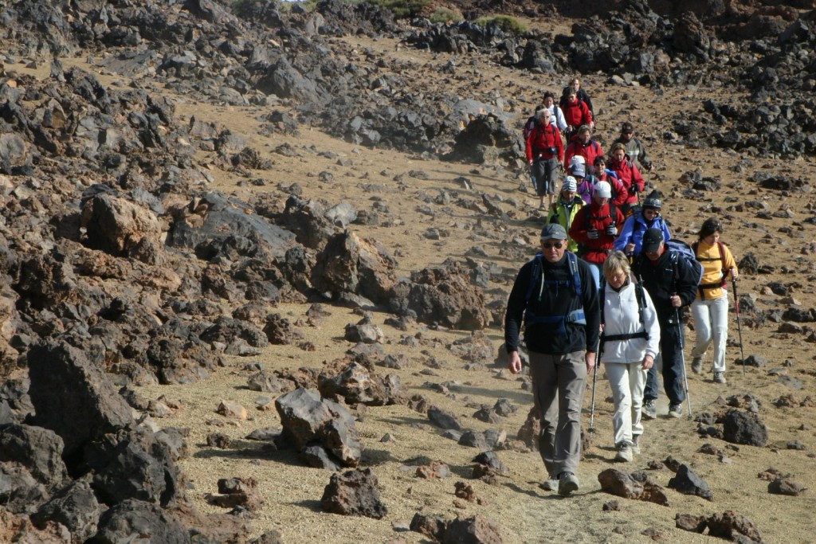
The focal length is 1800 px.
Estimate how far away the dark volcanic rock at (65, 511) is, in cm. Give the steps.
Endpoints: (37, 522), (86, 482)
True size ≈ 28.7 cm
Size in pixels = √((86 - 37)² + (522 - 482)²) = 63 px
Distance from the camera = focal length × true size / size in pixels = 1800 × 28.7 / 63 = 820.0 cm
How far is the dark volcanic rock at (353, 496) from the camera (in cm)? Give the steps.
Endpoints: (320, 506), (386, 506)
True size ≈ 37.0 cm
Size in pixels = 386 - 320 = 66 px
Distance from the camera = focal length × true size / size in pixels = 1800 × 37.0 / 66 = 1009.1 cm
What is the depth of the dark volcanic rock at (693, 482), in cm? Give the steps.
Endpoints: (670, 479), (712, 498)
True size ≈ 33.8 cm
Size in pixels = √((712 - 670)² + (498 - 479)²) = 46 px
Distance from the camera = focal length × true size / size in pixels = 1800 × 33.8 / 46 = 1322.6 cm
